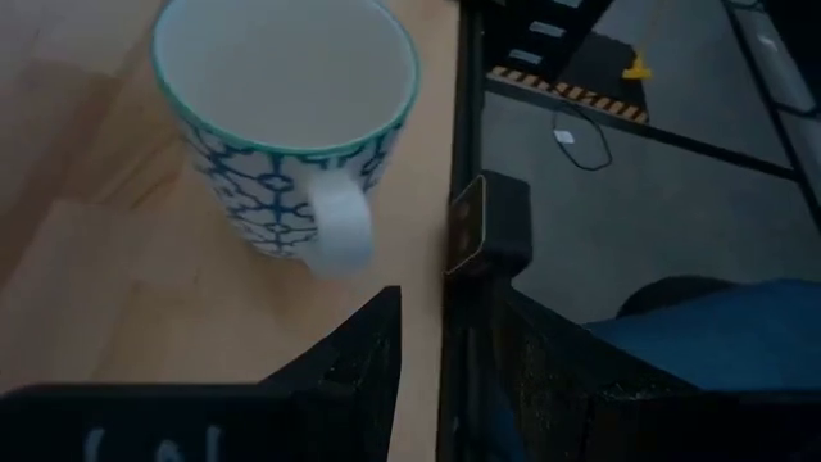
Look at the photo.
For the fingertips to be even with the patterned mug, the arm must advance 0.057 meters.
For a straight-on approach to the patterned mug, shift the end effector 0.053 meters left and 0.059 meters up.
